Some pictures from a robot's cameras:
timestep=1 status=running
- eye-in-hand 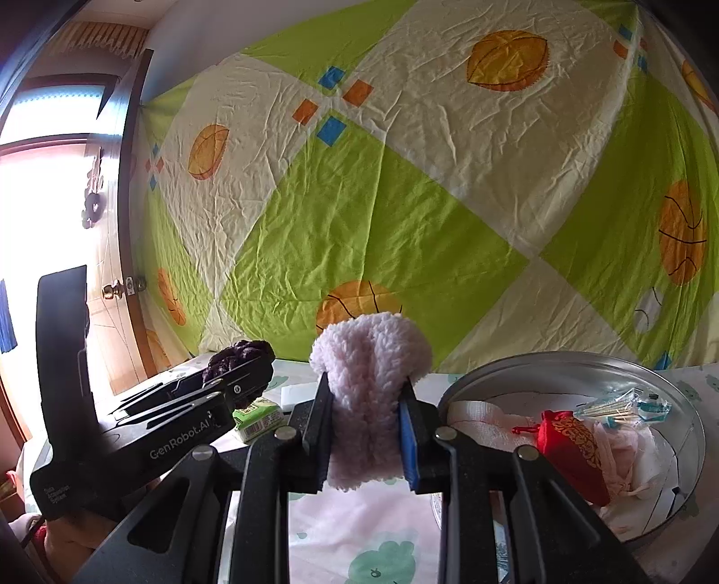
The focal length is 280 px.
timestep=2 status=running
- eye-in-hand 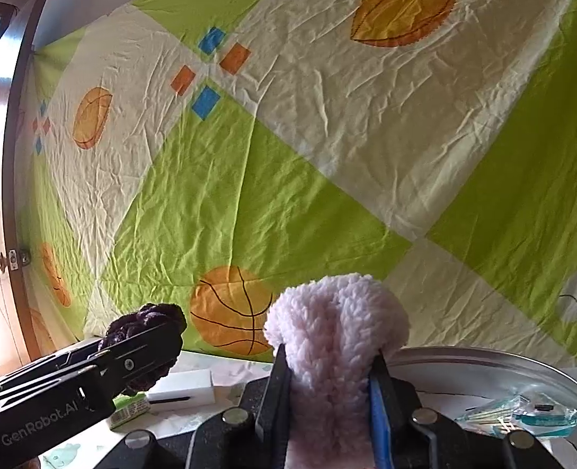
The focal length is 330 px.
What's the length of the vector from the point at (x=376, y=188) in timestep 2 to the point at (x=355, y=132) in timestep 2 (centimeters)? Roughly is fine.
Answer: 7
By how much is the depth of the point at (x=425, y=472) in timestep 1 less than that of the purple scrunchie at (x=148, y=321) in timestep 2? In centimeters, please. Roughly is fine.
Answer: 10
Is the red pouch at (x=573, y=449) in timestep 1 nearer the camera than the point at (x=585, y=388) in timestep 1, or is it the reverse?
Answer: red pouch at (x=573, y=449) in timestep 1
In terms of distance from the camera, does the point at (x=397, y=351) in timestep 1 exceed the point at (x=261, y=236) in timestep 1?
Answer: No
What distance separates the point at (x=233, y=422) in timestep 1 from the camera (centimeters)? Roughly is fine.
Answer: 11
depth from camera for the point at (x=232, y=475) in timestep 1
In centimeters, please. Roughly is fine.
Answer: 6
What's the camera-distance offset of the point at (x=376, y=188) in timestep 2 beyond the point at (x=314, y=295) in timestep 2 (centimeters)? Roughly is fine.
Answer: 23
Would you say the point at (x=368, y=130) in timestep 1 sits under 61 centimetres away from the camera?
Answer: Yes
